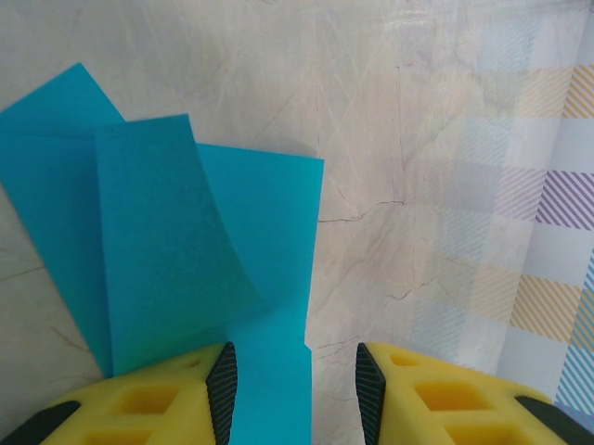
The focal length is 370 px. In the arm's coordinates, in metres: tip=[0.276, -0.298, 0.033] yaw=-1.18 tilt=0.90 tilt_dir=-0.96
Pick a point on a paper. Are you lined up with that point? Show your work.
Paper: pixel (167, 250)
Going straight down, the gripper lands at: (255, 341)
Error right in the picture ≈ -0.024 m
Error up in the picture ≈ 0.034 m
Picture right, in the arm's axes = (cos(yaw), sin(yaw)) = (cos(-1.18), sin(-1.18)) = (0.381, -0.925)
Picture up, in the arm's axes = (-sin(yaw), cos(yaw)) = (0.925, 0.381)
Move = error right × picture right + error up × picture up = -0.024 × (0.381, -0.925) + 0.034 × (0.925, 0.381) = (0.022, 0.035) m
New position = tip + move = (0.276, -0.298) + (0.022, 0.035) = (0.298, -0.263) m
Length of the move = √(0.022² + 0.035²) = 0.041 m
Lined up (within 0.02 m)? 0.041 ≥ 0.02, so no
